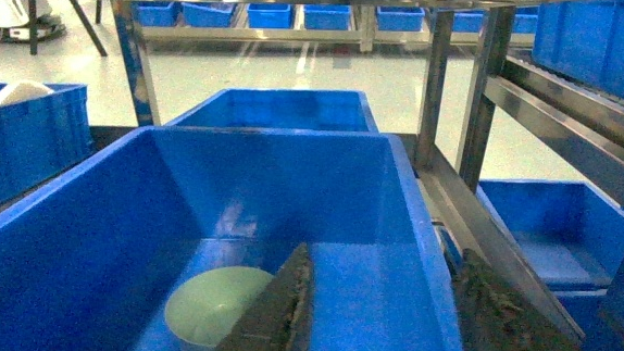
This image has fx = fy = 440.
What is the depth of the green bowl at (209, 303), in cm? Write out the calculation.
Real size: about 10.2 cm
Opposite edges: (177, 337), (245, 266)
Size in pixels = sqrt((245 - 177)^2 + (337 - 266)^2) = 98 px
Depth = focal length * real size / size in pixels = 440 * 10.2 / 98 = 45.8 cm
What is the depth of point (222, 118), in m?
0.954
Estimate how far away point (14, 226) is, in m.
0.348
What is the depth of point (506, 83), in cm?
86.1
